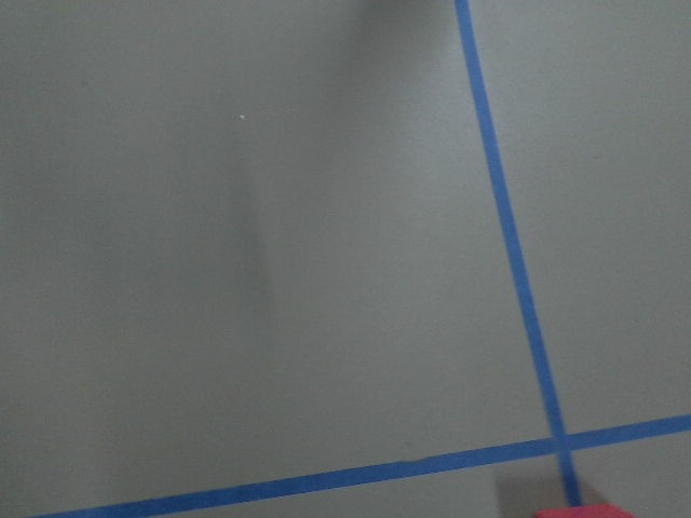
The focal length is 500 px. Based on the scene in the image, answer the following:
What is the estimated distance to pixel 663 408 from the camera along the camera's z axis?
12.90 inches

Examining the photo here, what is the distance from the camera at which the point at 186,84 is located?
0.360m

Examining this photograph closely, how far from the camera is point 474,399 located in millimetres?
327

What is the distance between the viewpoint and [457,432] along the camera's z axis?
32.3cm

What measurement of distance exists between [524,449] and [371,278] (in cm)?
14.7

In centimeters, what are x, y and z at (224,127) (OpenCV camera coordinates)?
(-8.6, -9.5, 35.5)

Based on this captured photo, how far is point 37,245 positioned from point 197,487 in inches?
7.62

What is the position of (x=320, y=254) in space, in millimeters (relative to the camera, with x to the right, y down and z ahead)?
(-17, -5, 341)

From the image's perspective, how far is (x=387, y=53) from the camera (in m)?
0.367

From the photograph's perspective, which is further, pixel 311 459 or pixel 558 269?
pixel 558 269

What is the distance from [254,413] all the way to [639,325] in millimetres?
263

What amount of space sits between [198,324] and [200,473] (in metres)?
0.094

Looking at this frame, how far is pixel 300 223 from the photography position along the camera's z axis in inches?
13.57

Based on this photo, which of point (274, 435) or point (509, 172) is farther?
point (509, 172)

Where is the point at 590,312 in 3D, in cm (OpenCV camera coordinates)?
(16.5, 3.5, 33.7)

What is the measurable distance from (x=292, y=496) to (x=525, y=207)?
9.71 inches

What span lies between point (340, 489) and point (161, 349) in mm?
147

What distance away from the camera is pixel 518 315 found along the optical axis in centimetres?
33.6

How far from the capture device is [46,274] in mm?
337

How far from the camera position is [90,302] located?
334 mm

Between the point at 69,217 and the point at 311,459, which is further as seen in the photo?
the point at 69,217
